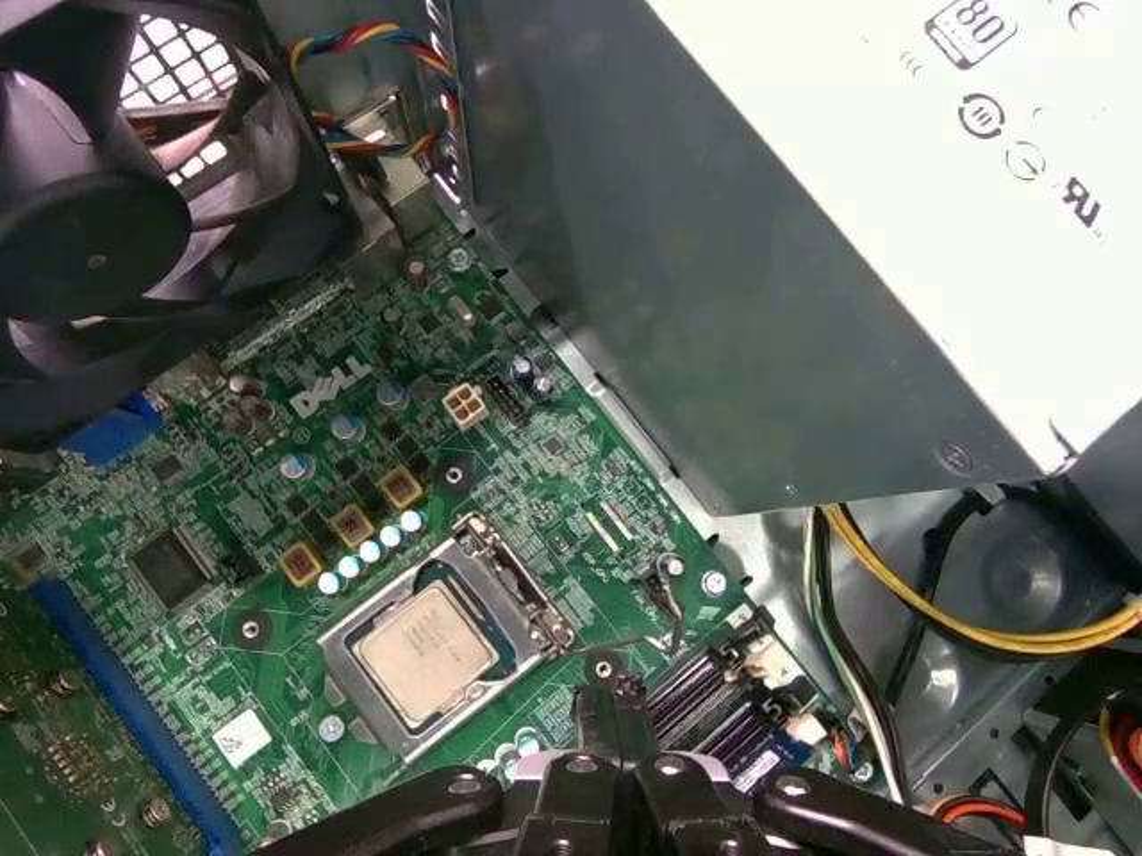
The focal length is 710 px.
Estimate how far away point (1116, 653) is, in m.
0.23
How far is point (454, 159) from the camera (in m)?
0.22
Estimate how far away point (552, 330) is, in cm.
24.1
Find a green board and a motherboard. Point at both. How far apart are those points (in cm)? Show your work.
Green board: pixel (568, 494), depth ≈ 22.4 cm
Motherboard: pixel (347, 580), depth ≈ 21.3 cm
Difference in the image plane ≈ 7.1 cm
Depth difference = 22.4 - 21.3 = 1.1 cm
Distance = sqrt(difference in the image plane^2 + depth difference^2) = sqrt(7.1^2 + 1.1^2) = 7.2 cm
